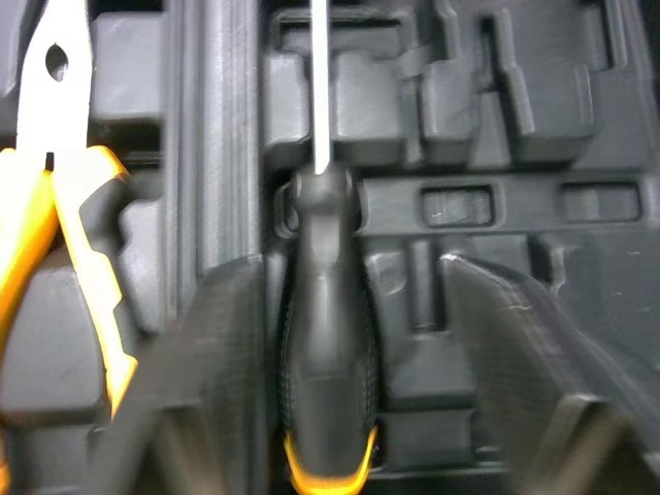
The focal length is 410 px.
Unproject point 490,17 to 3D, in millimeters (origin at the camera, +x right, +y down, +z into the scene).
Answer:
(48, -67, 118)

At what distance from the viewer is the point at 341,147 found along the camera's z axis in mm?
112

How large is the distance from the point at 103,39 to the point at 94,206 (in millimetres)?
47

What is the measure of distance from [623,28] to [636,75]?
0.016 m

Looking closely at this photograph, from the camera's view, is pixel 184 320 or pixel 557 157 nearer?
pixel 184 320

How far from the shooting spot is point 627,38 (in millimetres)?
127

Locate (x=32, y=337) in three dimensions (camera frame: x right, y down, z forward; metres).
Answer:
(-0.077, 0.024, 0.105)

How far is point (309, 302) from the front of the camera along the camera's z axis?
0.323 ft

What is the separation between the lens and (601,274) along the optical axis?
0.120 metres

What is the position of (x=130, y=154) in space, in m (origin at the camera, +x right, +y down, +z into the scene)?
(-0.058, -0.027, 0.118)

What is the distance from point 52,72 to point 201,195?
5.7cm

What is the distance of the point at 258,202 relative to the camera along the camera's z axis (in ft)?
0.339

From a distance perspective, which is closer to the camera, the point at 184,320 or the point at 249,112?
the point at 184,320

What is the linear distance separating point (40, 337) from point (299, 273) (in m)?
0.070

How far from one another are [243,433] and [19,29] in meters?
0.122

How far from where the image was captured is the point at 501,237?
121 mm

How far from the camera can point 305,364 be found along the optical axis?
0.309 ft

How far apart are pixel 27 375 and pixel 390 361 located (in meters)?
0.094

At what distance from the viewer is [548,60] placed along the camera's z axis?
0.115m

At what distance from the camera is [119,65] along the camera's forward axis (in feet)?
0.360

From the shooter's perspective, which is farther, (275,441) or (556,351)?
(275,441)
